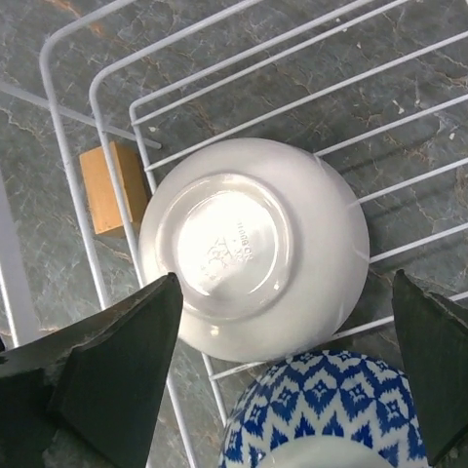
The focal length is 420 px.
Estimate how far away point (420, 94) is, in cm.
23.6
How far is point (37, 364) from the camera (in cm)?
7.2
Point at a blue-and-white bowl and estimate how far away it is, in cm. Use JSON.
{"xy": [329, 414], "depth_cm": 16.5}
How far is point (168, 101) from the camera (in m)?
0.266
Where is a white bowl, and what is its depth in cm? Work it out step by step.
Location: (254, 258)
Opposite edges: (197, 152), (315, 345)
Apparent size = √((315 - 197)² + (345 - 152)²) = 226 px
True size ≈ 9.7 cm
Depth = focal length × true size / apparent size = 420 × 9.7 / 226 = 18.0 cm
